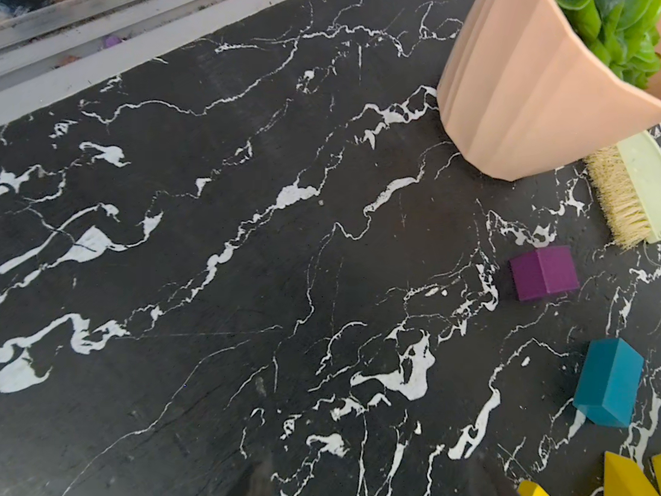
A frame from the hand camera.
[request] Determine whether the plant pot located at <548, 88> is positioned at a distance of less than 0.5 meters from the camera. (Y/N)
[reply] Y
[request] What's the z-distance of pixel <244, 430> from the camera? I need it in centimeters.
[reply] 21.2 centimeters
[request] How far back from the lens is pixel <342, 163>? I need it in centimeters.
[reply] 26.9 centimeters
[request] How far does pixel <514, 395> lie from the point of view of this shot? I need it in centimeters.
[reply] 25.5 centimeters
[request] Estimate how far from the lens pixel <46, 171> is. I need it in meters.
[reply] 0.224 meters
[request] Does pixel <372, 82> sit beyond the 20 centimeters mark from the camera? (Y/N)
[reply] Y
